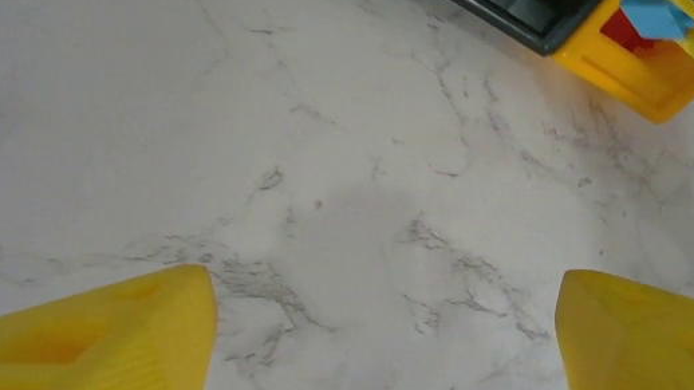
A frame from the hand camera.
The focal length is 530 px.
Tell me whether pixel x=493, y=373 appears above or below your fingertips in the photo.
In the photo, pixel x=493, y=373 is below the fingertips.
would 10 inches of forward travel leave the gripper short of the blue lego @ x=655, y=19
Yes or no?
No.
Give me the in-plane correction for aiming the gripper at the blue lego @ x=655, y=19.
Shift 4.5 inches to the right and 0.2 inches up.
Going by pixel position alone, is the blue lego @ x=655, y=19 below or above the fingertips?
The blue lego @ x=655, y=19 appears above the fingertips in the image.
